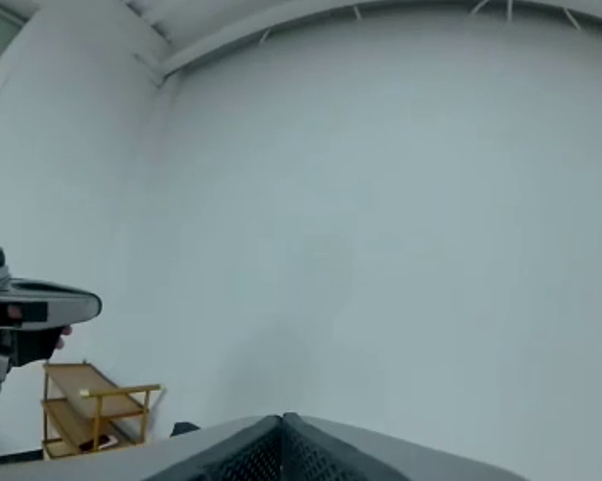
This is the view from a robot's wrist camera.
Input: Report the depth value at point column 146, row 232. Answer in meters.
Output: Maybe 1.42 m.
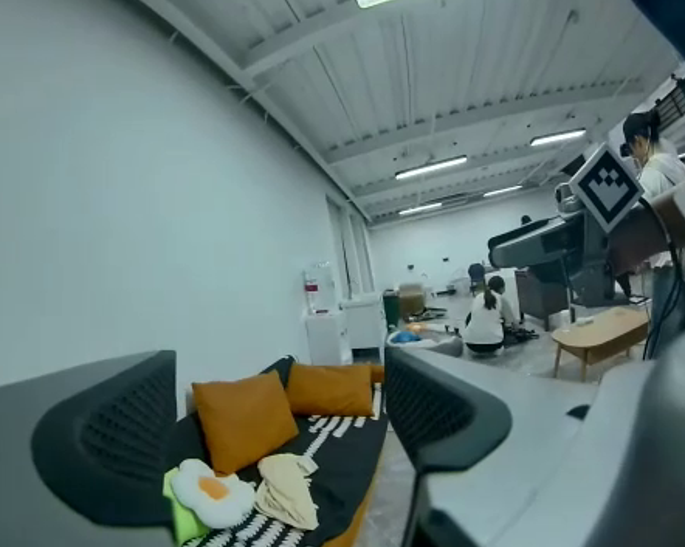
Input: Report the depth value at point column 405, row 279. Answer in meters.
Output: Maybe 5.69 m.
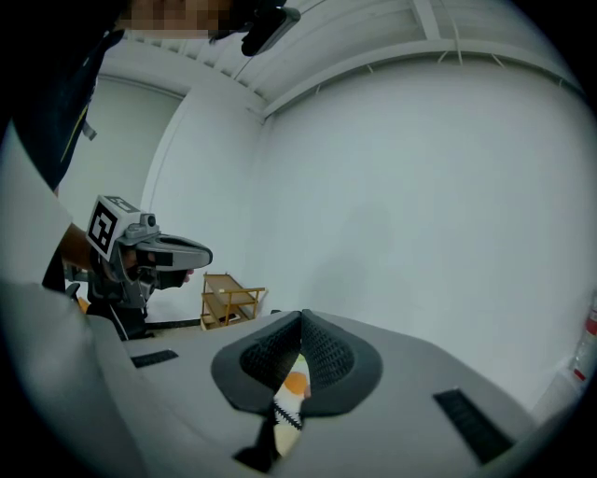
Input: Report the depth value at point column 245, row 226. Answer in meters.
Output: Maybe 1.68 m.
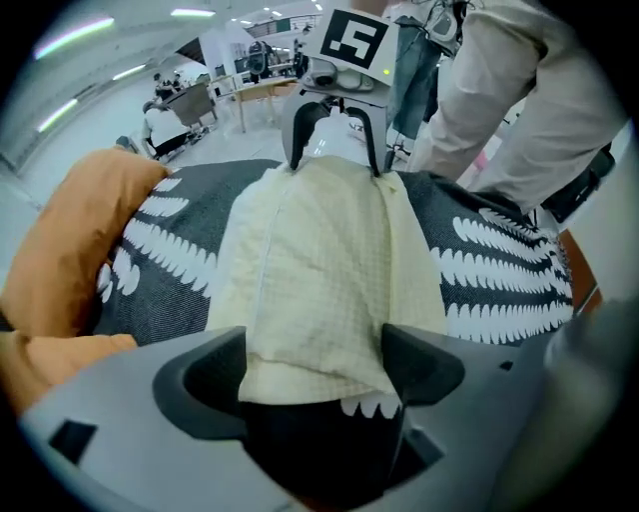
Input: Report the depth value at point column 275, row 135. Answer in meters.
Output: Maybe 1.21 m.
